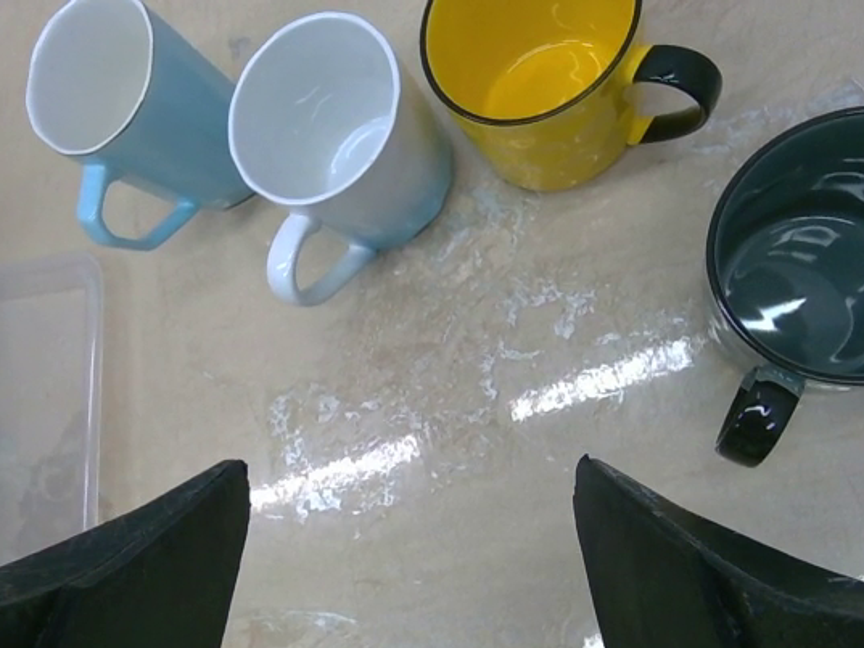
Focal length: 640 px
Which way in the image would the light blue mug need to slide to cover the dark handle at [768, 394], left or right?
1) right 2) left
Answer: 1) right
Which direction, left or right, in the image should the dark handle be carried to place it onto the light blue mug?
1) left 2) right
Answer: 1) left
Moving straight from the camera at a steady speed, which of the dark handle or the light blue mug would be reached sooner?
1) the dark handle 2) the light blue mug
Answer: 1) the dark handle
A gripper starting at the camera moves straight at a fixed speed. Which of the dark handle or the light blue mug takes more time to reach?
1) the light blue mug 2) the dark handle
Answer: 1) the light blue mug
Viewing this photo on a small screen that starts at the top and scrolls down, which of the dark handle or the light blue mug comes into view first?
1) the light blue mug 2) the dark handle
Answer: 1) the light blue mug
